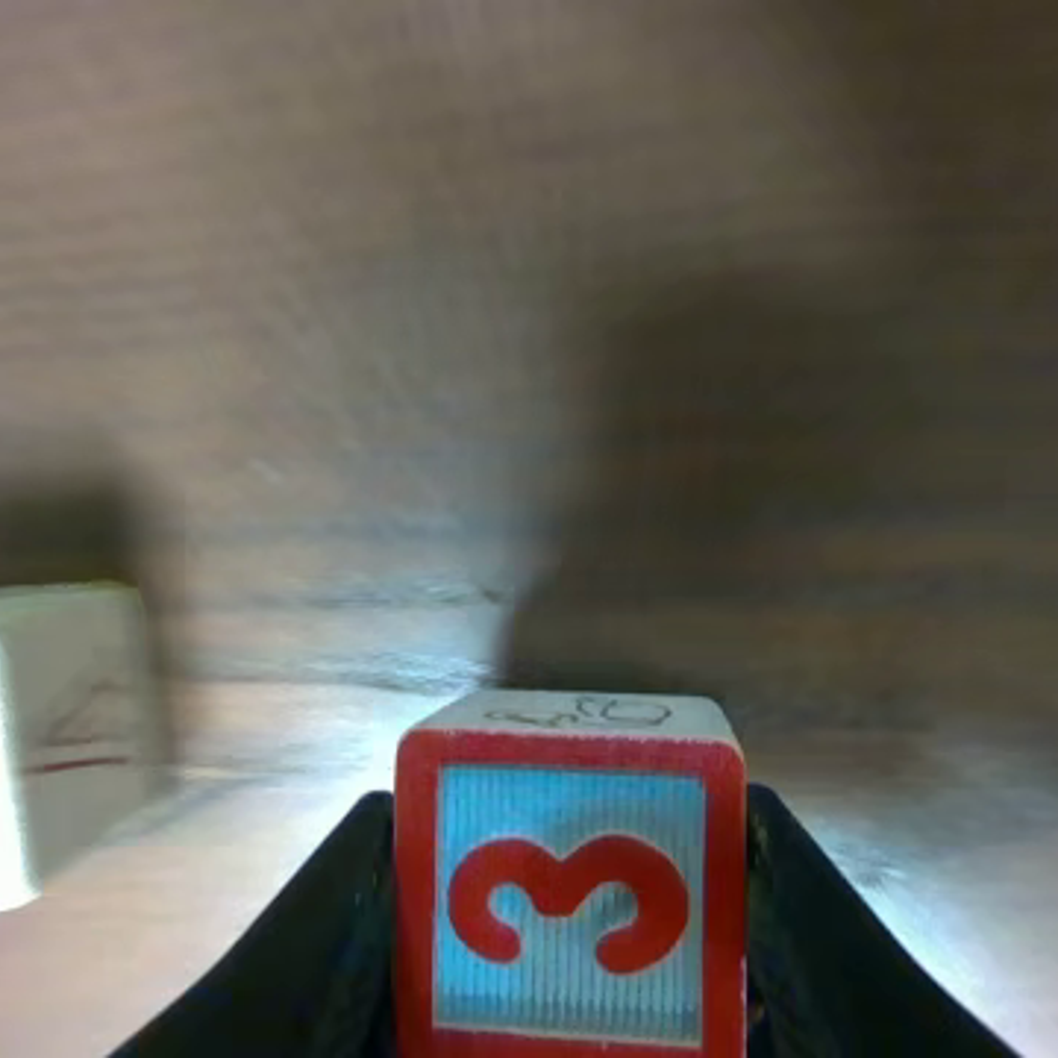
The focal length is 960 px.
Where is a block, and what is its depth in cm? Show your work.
Location: (571, 792)
Edge pixels: (398, 874), (745, 874)
Apparent span = 745 − 398 = 347 px
Real span ≈ 2.8 cm
Depth = focal length × real span ÷ apparent span = 960 × 2.8 ÷ 347 = 7.7 cm
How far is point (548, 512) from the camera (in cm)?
11.4
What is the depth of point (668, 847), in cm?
7.6
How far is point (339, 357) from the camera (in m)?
0.117
